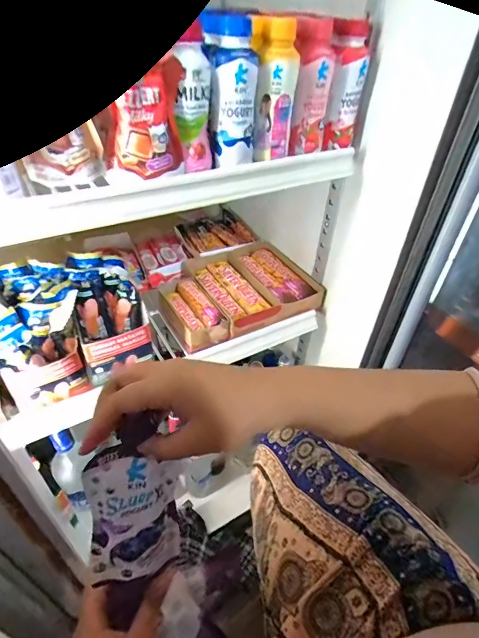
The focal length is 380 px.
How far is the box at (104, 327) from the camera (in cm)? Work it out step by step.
Edge pixels: (73, 253), (100, 385)
True size: about 19.3 cm
Size in pixels = sqrt((100 - 73)^2 + (385 - 253)^2) = 135 px
Distance from the camera = focal length * true size / size in pixels = 380 * 19.3 / 135 = 54.3 cm
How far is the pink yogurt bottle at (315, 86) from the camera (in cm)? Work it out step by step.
Edge pixels: (318, 18), (307, 153)
True size: about 15.5 cm
Size in pixels = sqrt((318 - 307)^2 + (153 - 18)^2) = 135 px
Distance from the camera = focal length * true size / size in pixels = 380 * 15.5 / 135 = 43.6 cm
